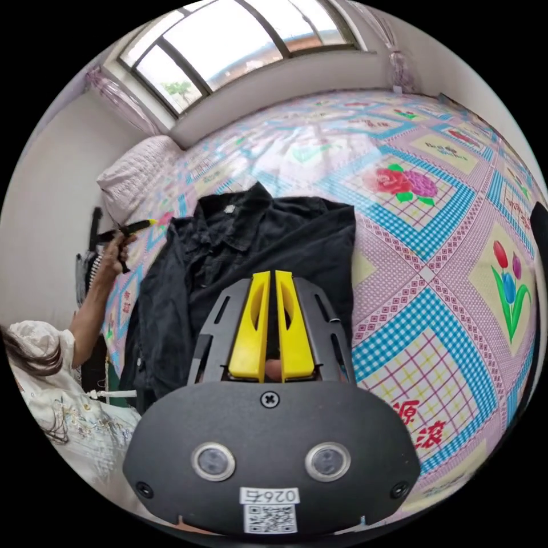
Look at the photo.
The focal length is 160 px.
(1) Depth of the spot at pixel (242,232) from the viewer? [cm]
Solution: 31.0 cm
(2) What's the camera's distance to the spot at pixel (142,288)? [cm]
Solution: 39.7 cm
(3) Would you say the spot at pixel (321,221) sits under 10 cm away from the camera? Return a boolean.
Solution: false
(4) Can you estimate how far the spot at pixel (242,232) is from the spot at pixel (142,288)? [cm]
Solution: 36.8 cm
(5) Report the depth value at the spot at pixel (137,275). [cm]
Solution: 53.9 cm
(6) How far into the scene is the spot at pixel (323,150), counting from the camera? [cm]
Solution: 36.7 cm
